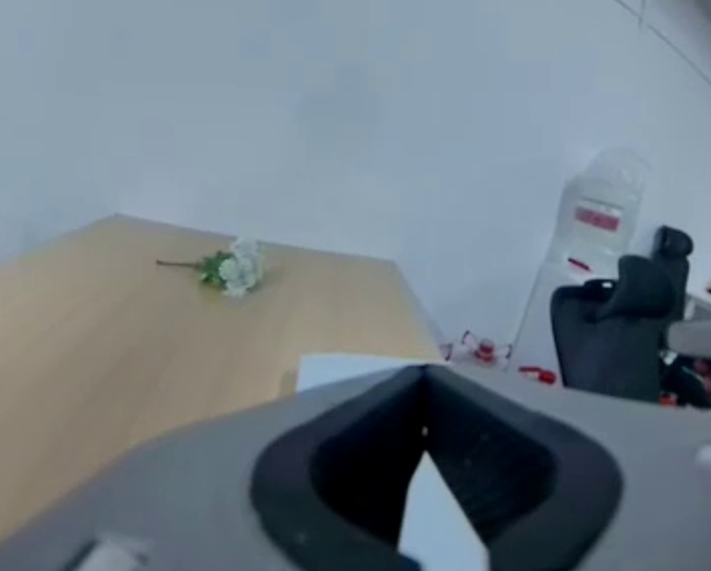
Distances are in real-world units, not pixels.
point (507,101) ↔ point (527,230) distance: 50.7 cm.
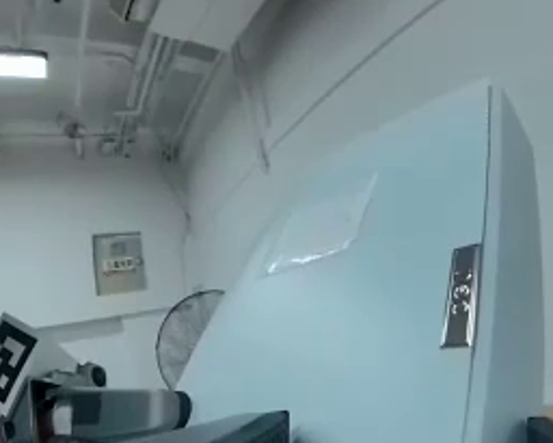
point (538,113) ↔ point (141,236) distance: 346.4 cm.
